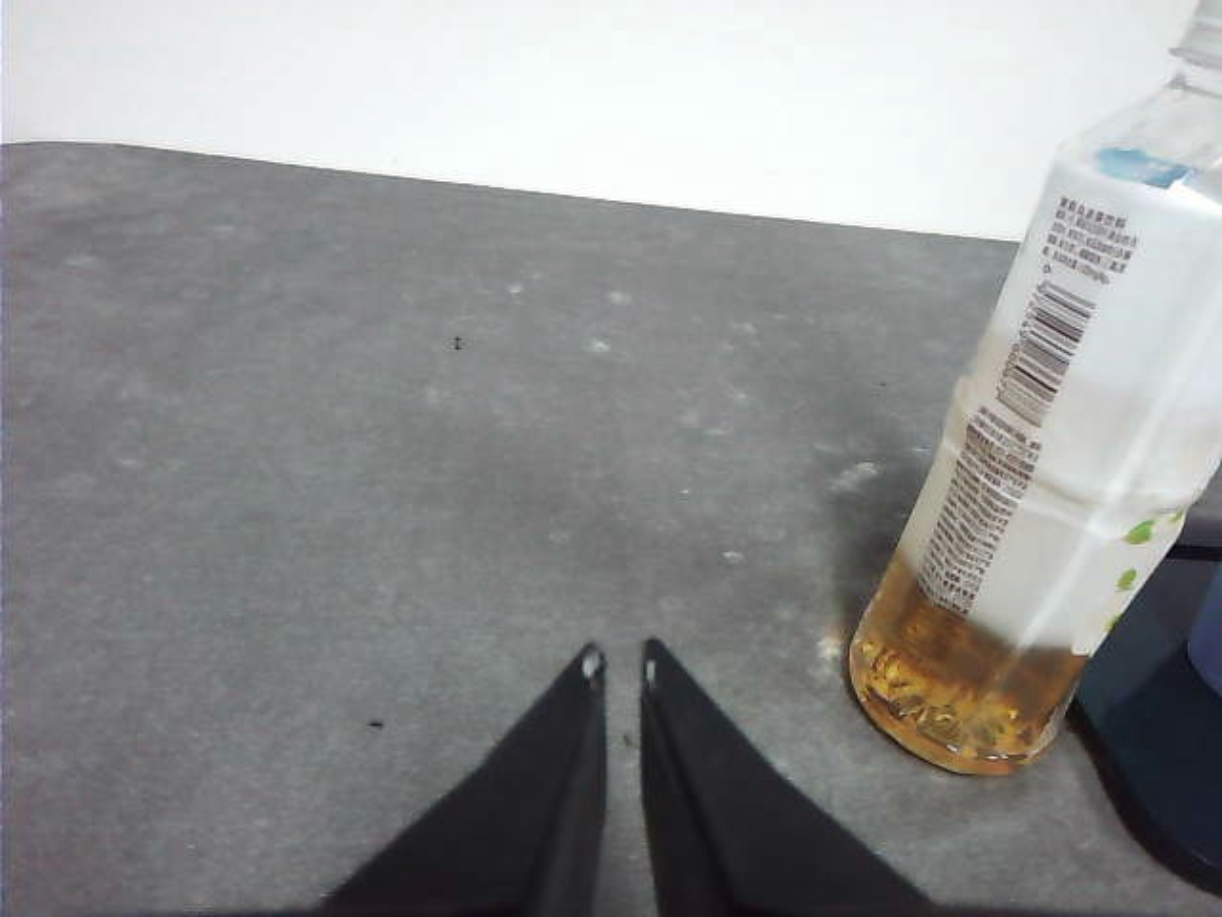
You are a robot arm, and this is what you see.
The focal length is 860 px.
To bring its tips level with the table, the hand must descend 118 millimetres.
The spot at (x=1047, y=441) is 119 millimetres above the table.
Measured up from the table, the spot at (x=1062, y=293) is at 152 millimetres.
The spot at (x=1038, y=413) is 125 millimetres above the table.
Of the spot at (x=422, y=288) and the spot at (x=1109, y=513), the spot at (x=422, y=288) is lower.
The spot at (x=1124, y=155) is 178 millimetres above the table.
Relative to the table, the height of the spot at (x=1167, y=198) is 173 millimetres.
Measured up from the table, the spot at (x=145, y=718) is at 0 millimetres.
